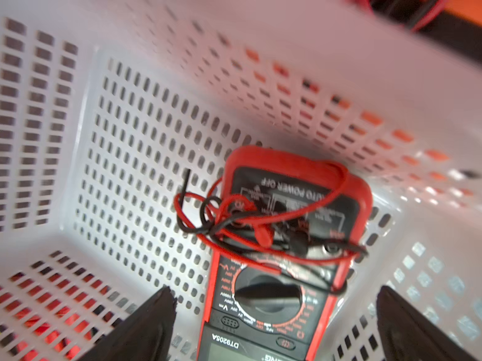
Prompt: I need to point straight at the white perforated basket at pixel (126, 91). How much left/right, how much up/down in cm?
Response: Shift 12.9 centimeters to the left and 7.2 centimeters up.

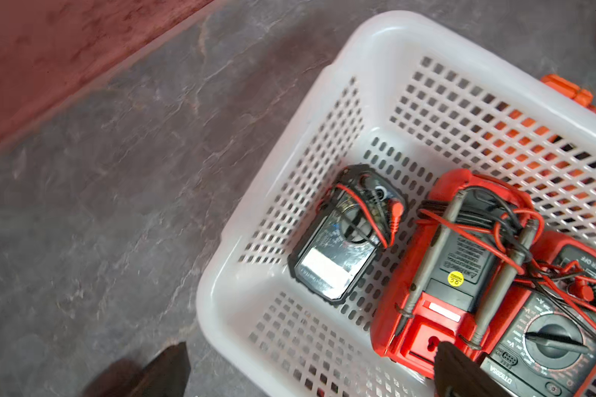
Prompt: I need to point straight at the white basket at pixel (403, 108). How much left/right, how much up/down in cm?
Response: Shift 8.9 centimeters to the right and 6.1 centimeters up.

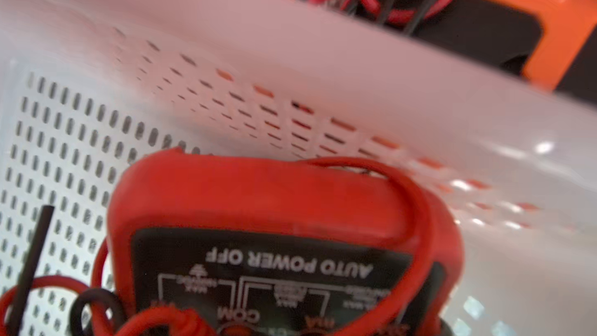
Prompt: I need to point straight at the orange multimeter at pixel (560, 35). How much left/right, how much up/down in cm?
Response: Shift 9.0 centimeters to the right and 8.5 centimeters up.

